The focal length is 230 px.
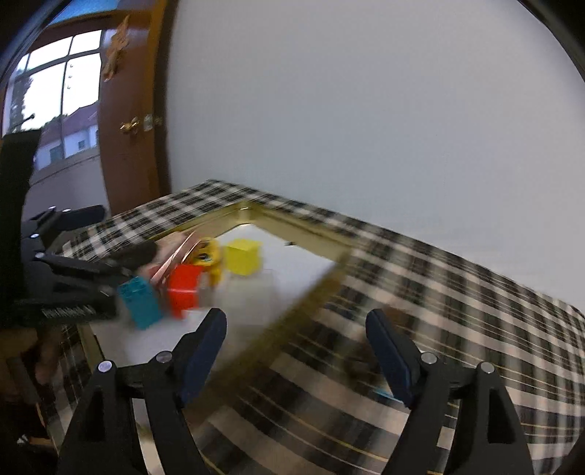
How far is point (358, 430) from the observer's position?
120mm

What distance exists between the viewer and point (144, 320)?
0.171m

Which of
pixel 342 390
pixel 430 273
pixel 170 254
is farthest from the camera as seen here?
pixel 430 273

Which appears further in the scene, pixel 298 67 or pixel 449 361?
pixel 298 67

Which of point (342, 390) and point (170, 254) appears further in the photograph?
point (170, 254)

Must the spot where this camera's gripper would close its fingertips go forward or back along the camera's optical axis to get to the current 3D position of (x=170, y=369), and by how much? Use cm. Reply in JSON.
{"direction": "back", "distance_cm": 6.6}

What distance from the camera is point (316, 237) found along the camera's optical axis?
0.944 ft

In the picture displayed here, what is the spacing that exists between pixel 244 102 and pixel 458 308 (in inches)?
23.31

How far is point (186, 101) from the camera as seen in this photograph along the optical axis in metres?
0.543

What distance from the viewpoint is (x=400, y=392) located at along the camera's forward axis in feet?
0.207

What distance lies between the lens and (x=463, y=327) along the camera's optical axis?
7.93 inches

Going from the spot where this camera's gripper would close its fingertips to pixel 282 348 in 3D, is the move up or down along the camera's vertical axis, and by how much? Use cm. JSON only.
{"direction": "down", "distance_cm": 4.7}

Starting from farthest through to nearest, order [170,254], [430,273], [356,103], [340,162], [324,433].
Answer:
[340,162] > [356,103] > [430,273] > [170,254] > [324,433]

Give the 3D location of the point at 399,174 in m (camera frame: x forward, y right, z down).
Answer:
(0.349, 0.184, -0.136)

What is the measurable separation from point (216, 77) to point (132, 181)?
1.719 feet

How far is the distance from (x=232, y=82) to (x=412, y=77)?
0.422 m

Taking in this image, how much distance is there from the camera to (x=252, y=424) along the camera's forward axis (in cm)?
12.2

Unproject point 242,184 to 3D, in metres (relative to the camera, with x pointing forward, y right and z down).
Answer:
(0.566, -0.140, -0.177)

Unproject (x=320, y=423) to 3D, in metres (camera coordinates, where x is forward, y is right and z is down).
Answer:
(0.126, 0.018, 0.124)

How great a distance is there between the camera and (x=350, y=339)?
0.196 m

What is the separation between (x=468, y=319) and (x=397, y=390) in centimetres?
23.5

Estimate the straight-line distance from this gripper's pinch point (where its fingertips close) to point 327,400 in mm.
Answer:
82

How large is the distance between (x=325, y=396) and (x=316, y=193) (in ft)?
1.282

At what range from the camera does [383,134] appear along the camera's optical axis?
0.331 m

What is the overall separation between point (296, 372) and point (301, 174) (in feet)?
1.297

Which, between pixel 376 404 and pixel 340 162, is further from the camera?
pixel 340 162

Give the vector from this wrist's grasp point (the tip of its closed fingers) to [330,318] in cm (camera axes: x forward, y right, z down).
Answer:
(8.8, 3.4, 3.0)
